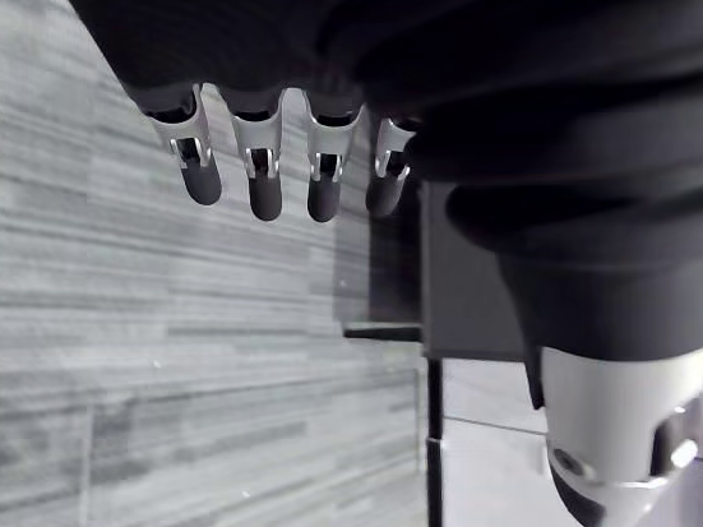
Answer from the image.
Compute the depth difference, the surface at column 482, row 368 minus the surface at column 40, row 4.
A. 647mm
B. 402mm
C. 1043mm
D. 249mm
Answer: A
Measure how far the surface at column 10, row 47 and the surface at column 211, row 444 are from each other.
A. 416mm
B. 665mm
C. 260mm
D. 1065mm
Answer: B
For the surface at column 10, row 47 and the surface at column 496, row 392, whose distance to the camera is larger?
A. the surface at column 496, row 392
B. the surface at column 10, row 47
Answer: A
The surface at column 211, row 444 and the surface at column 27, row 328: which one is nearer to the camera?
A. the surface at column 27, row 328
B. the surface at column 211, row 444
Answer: A
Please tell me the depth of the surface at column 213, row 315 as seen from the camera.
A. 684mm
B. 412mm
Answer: A
